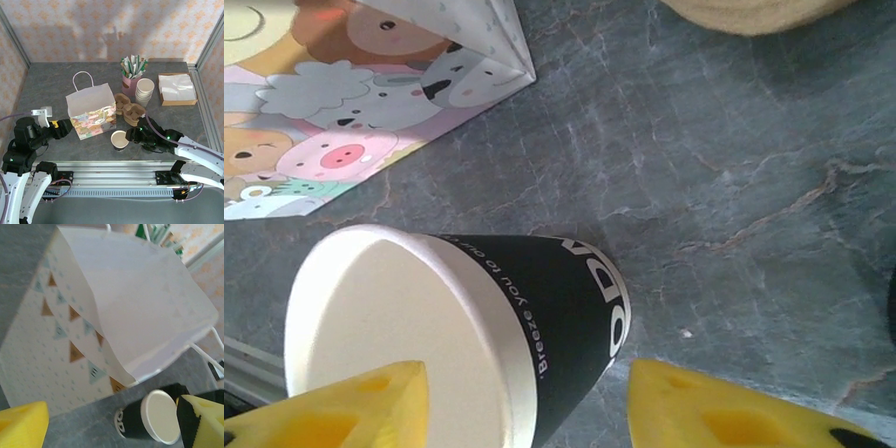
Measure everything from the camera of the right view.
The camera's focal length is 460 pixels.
To be level with the cup at column 485, row 330, the gripper must still advance 1.3 cm.
In end-effector coordinates, the vertical delta from the gripper's pointing axis to the cup at column 485, row 330 is 0.2 cm up.
The side offset from the fingertips to the cup at column 485, row 330 works out to 0.9 cm left.
